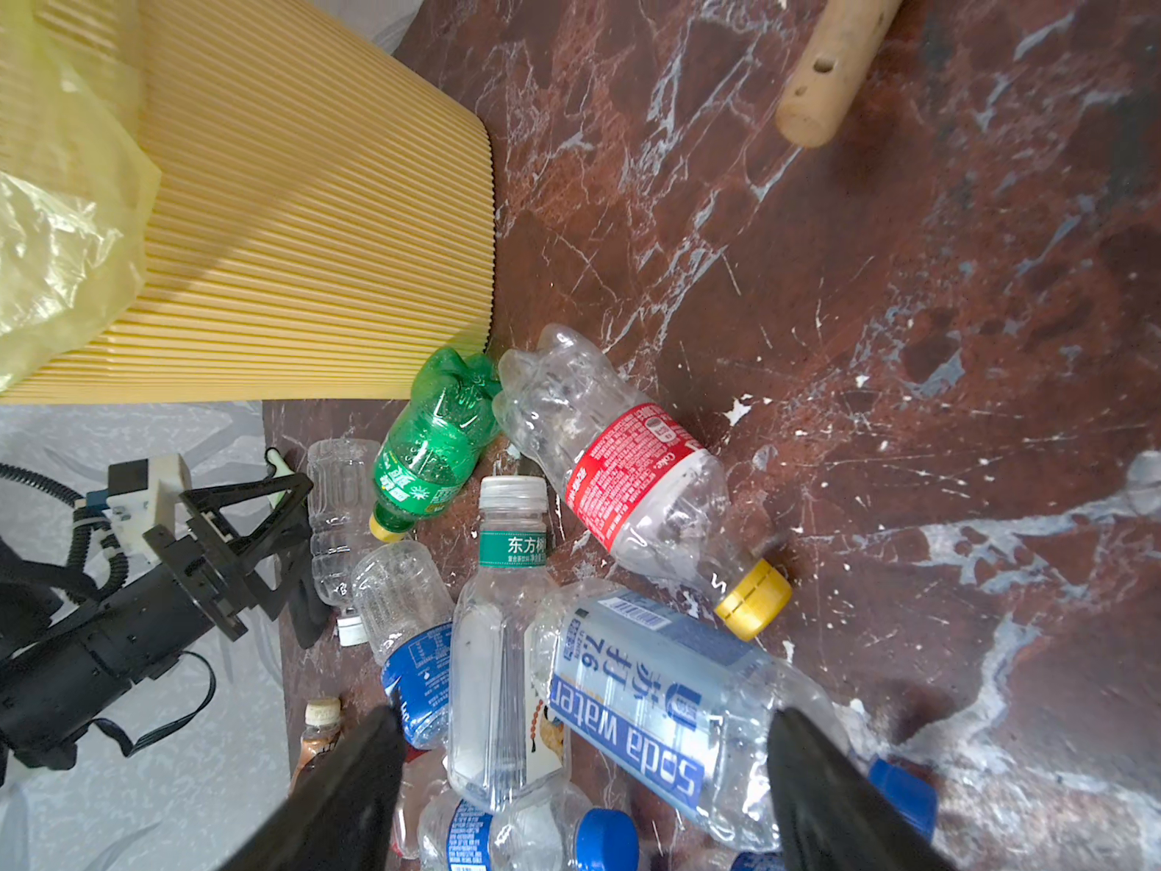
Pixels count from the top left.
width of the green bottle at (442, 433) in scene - 5.9 cm
